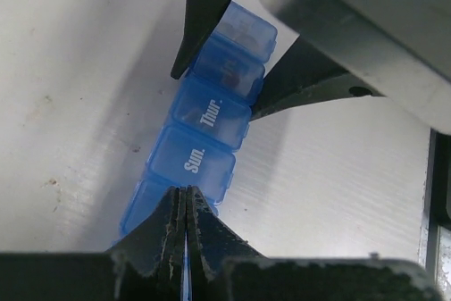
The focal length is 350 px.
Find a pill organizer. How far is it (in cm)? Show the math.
Location: (204, 107)
Opposite edges: (178, 94), (247, 129)
Size in pixels = sqrt((247 - 178)^2 + (129 - 94)^2) = 77 px
Actual size: about 3.9 cm
Distance from the camera = focal length * actual size / size in pixels = 350 * 3.9 / 77 = 17.7 cm
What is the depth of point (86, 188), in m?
0.166
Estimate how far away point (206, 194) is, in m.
0.158
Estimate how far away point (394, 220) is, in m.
0.215
